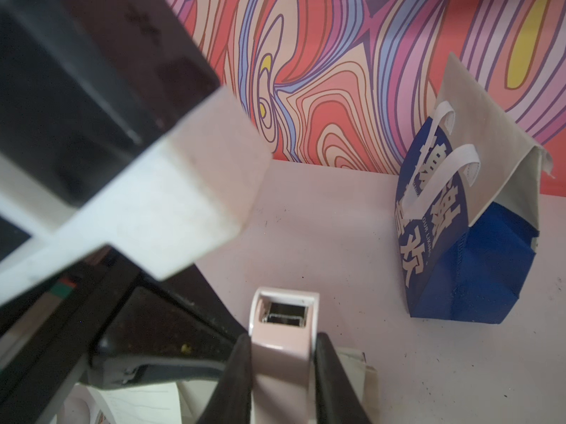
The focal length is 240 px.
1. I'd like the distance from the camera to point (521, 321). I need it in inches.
12.9 inches.
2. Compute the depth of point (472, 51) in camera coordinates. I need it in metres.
0.378 metres.
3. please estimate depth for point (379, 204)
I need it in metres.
0.508 metres.
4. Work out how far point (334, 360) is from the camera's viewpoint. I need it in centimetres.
7.7 centimetres.
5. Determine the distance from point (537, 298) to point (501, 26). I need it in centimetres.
37.7 centimetres.
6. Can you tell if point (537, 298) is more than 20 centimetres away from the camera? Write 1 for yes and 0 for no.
1
